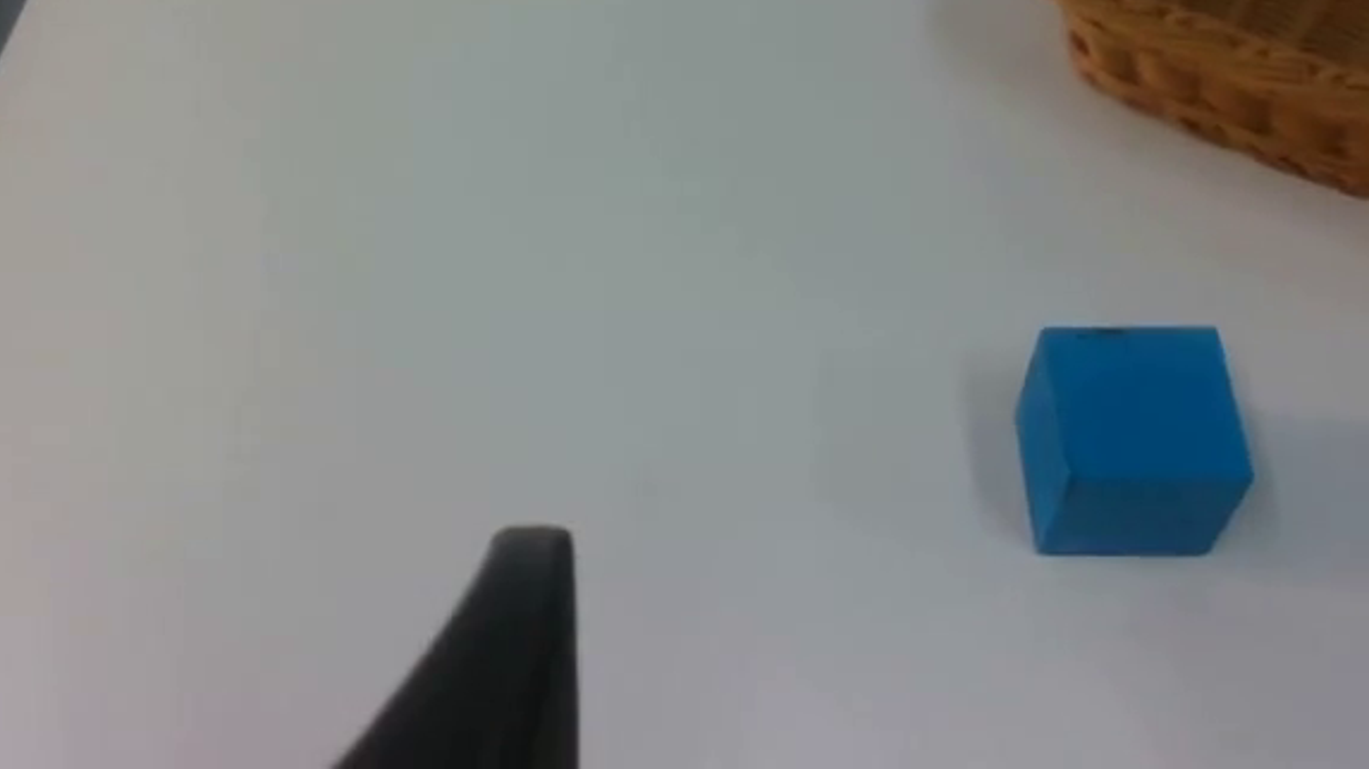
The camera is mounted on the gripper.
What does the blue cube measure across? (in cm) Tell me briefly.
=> The width of the blue cube is 6.6 cm.
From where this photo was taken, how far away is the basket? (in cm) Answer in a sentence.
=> From where the picture was taken, the basket is about 47.2 cm away.
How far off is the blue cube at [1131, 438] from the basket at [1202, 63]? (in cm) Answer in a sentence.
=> Taking depth into account, the basket and the blue cube are 13.8 cm apart.
